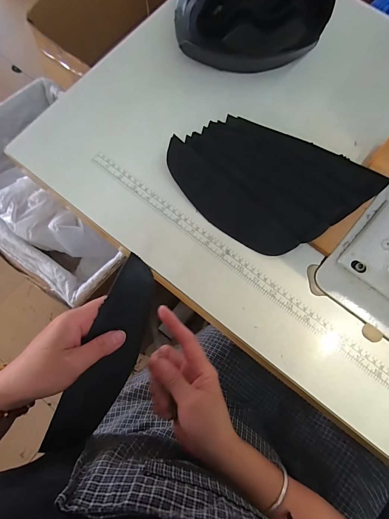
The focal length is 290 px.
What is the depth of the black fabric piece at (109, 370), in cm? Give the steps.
Edge pixels: (141, 259), (43, 453)
True size ≈ 22.1 cm
Apparent size = √((141 − 43)² + (453 − 259)²) = 217 px
Depth = focal length × true size / apparent size = 290 × 22.1 / 217 = 29.5 cm
